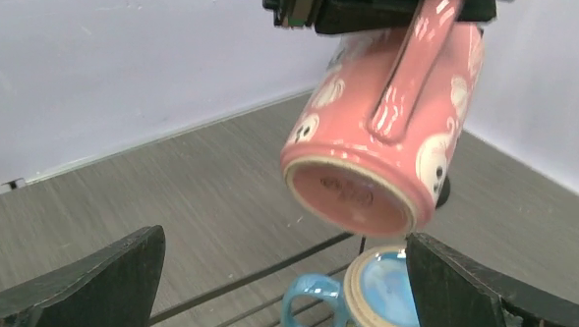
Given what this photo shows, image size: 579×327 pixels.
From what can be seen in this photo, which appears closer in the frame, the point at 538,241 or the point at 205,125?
the point at 538,241

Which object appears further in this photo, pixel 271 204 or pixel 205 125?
pixel 205 125

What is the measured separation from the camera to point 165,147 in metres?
0.626

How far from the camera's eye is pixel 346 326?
0.930 feet

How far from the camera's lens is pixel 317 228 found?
51.7 cm

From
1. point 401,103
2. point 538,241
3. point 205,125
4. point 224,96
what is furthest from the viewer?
point 224,96

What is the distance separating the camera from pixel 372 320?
0.266 m

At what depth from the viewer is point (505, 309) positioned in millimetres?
81

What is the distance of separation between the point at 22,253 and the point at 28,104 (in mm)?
216

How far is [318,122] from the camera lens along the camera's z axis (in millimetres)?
196

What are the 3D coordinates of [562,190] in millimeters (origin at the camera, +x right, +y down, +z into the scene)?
(399, 39, 614)

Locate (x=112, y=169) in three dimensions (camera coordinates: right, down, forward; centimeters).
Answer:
(-24.1, 0.9, 57.9)

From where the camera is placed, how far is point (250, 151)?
0.635 metres

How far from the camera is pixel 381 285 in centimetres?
28.5

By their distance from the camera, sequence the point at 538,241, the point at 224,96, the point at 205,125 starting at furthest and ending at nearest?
the point at 224,96, the point at 205,125, the point at 538,241

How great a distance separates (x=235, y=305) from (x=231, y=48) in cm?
44.6

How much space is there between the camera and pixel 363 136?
0.602 feet

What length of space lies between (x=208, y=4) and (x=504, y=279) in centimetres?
63.7

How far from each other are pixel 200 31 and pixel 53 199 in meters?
0.324

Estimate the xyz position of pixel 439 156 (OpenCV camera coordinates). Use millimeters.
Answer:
(68, -3, 194)

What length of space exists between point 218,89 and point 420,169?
23.63 inches

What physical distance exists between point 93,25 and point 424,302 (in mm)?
576

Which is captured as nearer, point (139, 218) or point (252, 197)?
point (139, 218)
